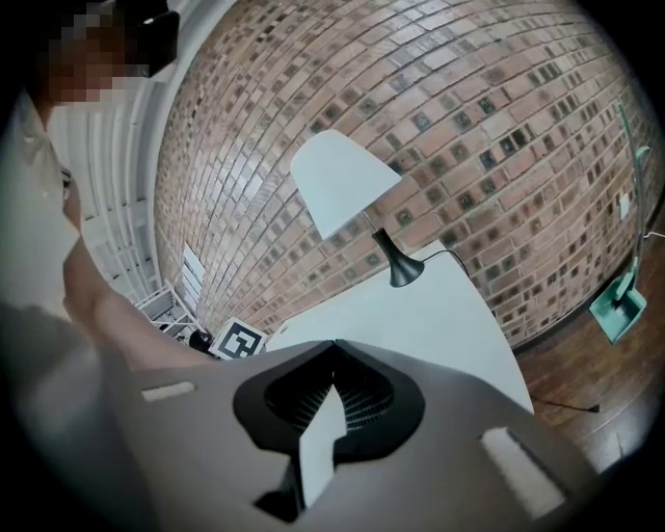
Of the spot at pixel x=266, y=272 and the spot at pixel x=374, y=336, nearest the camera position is the spot at pixel x=374, y=336.
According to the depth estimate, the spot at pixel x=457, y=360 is 13 centimetres from the camera.
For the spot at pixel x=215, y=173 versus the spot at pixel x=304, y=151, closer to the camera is the spot at pixel x=304, y=151.
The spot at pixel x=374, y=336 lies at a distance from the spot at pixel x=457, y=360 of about 16 centimetres.
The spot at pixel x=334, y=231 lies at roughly 28 centimetres from the camera.
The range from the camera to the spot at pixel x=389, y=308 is 32 centimetres.
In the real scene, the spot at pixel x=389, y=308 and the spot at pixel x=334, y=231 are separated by 20 centimetres, point to point.
